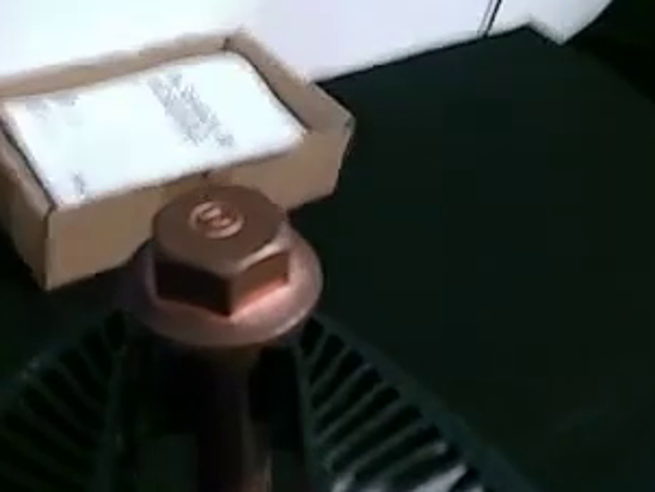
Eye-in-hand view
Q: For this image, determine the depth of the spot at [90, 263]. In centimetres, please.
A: 45.6 centimetres
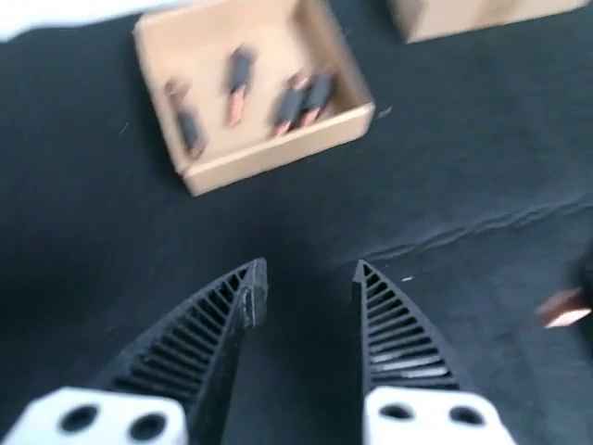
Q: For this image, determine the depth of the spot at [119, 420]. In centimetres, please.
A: 7.0 centimetres
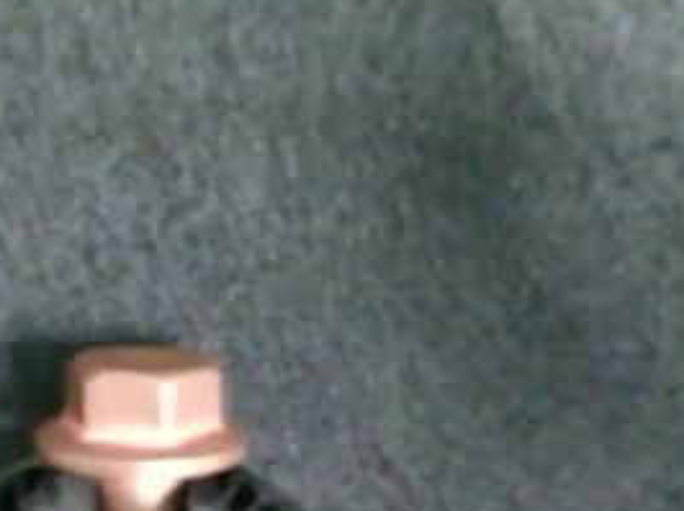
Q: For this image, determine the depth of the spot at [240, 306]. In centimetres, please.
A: 10.6 centimetres
